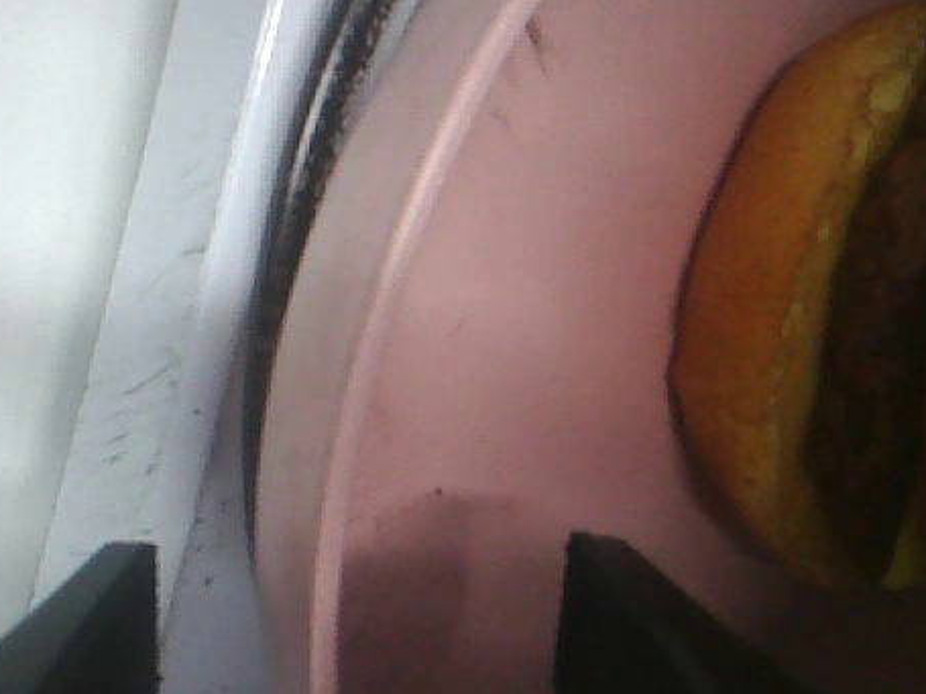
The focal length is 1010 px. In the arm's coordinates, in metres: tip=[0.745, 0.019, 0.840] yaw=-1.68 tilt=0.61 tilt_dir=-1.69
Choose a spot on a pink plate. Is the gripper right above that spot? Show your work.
Pink plate: pixel (467, 414)
Spot straight below the gripper: (226, 499)
Error right in the image ~ 0.035 m
Error up in the image ~ 0.009 m
Image right, in the arm's axes = (cos(yaw), sin(yaw)) = (cos(-1.68), sin(-1.68)) = (-0.109, -0.994)
Image up, in the arm's axes = (-sin(yaw), cos(yaw)) = (0.994, -0.109)
Move = error right * image right + error up * image up = 0.035 * (-0.109, -0.994) + 0.009 * (0.994, -0.109) = (0.005, -0.036) m
Target = tip + move = (0.745, 0.019) + (0.005, -0.036) = (0.750, -0.017) m
Distance to move = sqrt(0.005**2 + (-0.036)**2) = 0.036 m
Lined up (within 0.02 m)? 0.036 >= 0.02, so no
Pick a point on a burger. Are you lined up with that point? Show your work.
Burger: pixel (841, 363)
Spot straight below the gripper: (226, 499)
Error right in the image ~ 0.083 m
Error up in the image ~ 0.016 m
Image right, in the arm's axes = (cos(yaw), sin(yaw)) = (cos(-1.68), sin(-1.68)) = (-0.109, -0.994)
Image up, in the arm's axes = (-sin(yaw), cos(yaw)) = (0.994, -0.109)
Move = error right * image right + error up * image up = 0.083 * (-0.109, -0.994) + 0.016 * (0.994, -0.109) = (0.007, -0.084) m
Target = tip + move = (0.745, 0.019) + (0.007, -0.084) = (0.752, -0.065) m
Distance to move = sqrt(0.007**2 + (-0.084)**2) = 0.084 m
Lined up (within 0.02 m)? 0.084 >= 0.02, so no
